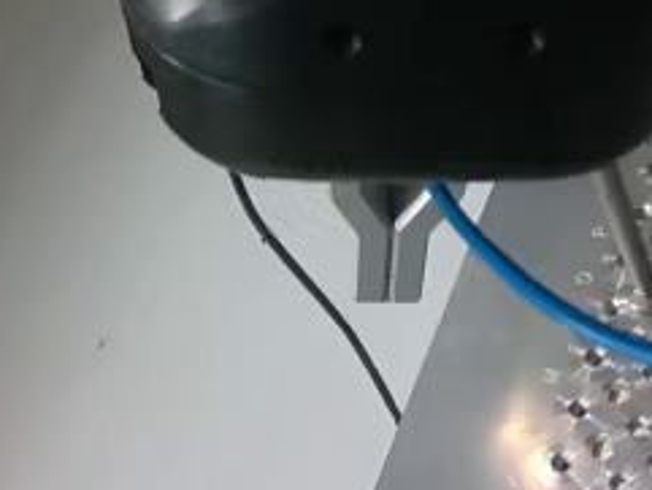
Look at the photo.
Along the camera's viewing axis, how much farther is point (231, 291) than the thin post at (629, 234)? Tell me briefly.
Just about 1.05 meters.

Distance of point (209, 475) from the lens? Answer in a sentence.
That's 1.17 meters.

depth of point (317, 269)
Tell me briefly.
1.24 meters, roughly.

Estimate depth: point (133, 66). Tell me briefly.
1.70 meters, roughly.

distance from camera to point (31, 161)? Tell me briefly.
1.71 meters or so.

